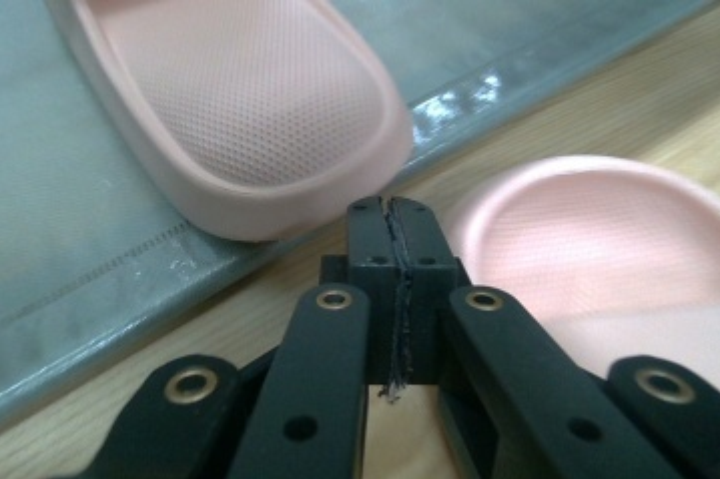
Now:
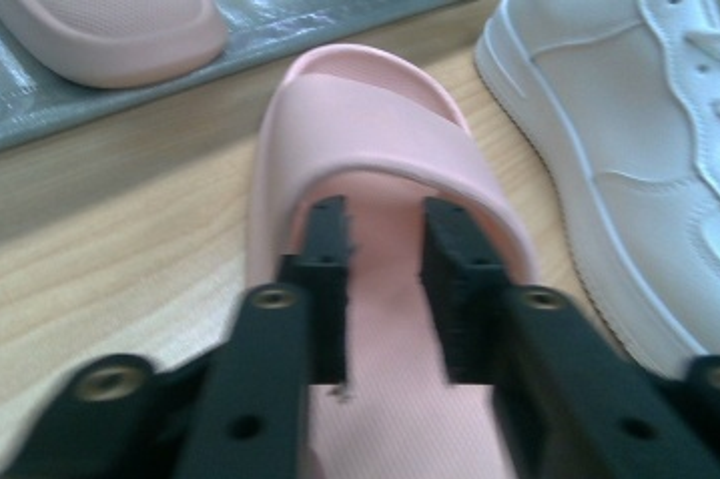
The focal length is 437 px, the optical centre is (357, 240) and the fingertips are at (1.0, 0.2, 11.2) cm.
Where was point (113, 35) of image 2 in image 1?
[269, 183]
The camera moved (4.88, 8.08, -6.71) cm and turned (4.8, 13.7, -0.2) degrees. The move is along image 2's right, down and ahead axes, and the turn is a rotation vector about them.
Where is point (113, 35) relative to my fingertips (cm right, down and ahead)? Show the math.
Match in image 1: (269, 183)
Lens distortion: small
Without the rotation = (269, 183) rotated by (-4.8, -13.7, 0.2) degrees = (154, 216)
Disparity in y = 216 − 35 = 181 px
Pixels from centre = 216 − 240 = -24 px
Depth = (focal length × move down − pixels from centre × move ahead) ÷ disparity = (437 × 8.08 − (-24) × (-6.71)) ÷ 181 = (3530.96 − 161.04) ÷ 181 = 3369.92 ÷ 181 = 18.6 cm
Right of the camera ≈ -10.5 cm
Down from the camera ≈ -8.9 cm
From the fingertips = (right, down, depth) − fingertips = (-10.5, -8.9, 18.6) − (1.0, 0.2, 11.2) = (-11.5, -9.1, 7.4) cm
Between the fingers? no
